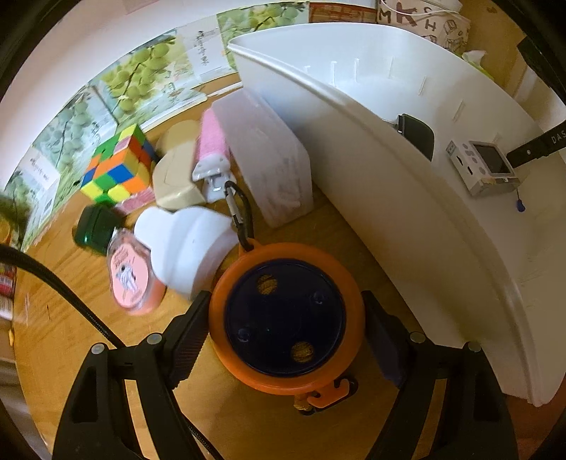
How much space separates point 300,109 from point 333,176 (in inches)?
1.67

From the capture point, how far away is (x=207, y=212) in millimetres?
130

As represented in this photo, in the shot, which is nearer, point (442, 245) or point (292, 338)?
point (442, 245)

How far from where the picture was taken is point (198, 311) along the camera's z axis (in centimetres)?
9.1

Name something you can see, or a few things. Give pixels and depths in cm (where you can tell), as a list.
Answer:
- white bin [407, 212]: 7.4 cm
- adapter [417, 136]: 14.3 cm
- pink brush [212, 149]: 15.0 cm
- green cap [94, 230]
- clear plastic box [272, 159]
- black carabiner [239, 212]

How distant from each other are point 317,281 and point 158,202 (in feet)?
0.402

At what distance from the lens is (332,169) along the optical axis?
11.4 centimetres

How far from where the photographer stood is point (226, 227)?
12.3 cm

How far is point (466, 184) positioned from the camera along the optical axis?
5.62 inches

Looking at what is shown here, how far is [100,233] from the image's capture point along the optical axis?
13.3cm

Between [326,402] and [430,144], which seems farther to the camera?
[430,144]

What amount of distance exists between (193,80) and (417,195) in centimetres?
36.8

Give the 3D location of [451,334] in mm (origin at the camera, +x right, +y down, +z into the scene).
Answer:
(83, 48, 76)

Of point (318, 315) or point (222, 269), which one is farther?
point (222, 269)

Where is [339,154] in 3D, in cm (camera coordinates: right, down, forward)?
(2.7, -4.0, 9.8)

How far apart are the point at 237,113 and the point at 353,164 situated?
3.04 inches

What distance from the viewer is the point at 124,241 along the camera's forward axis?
0.135 meters

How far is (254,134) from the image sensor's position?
0.106m
